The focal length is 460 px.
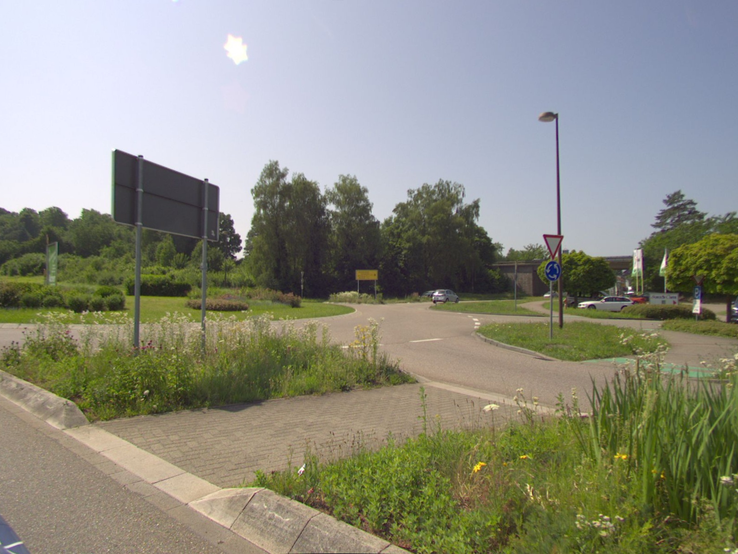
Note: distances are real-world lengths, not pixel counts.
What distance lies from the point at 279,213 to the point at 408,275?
79.8 feet

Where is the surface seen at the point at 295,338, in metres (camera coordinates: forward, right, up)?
(8.68, -1.40, -1.13)

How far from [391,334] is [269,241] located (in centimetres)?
4939

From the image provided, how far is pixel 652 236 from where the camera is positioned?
266 ft

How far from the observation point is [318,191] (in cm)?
6450

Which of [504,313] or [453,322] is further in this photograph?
[504,313]

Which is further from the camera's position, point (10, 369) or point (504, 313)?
point (504, 313)

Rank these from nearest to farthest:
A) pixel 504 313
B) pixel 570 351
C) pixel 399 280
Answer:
1. pixel 570 351
2. pixel 504 313
3. pixel 399 280

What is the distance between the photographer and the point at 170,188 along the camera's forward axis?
26.1 feet

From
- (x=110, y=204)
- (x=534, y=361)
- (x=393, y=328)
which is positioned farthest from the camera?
(x=393, y=328)

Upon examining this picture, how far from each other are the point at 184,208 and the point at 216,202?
93 centimetres

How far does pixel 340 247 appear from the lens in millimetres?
69417

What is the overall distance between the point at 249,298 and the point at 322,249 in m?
37.2

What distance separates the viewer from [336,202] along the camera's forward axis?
67611 millimetres

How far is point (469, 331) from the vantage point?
18812 millimetres

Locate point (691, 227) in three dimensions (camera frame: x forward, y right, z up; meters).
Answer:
(74.91, 50.03, 7.46)

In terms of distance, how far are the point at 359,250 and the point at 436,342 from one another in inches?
2063

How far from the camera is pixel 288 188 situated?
61.3 metres

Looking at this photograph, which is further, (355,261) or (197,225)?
(355,261)

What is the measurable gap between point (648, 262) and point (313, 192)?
54.6 meters

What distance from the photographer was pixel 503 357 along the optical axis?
1136 centimetres

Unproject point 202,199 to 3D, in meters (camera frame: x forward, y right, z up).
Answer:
(8.70, -3.21, 1.46)

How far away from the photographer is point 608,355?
11.8 meters
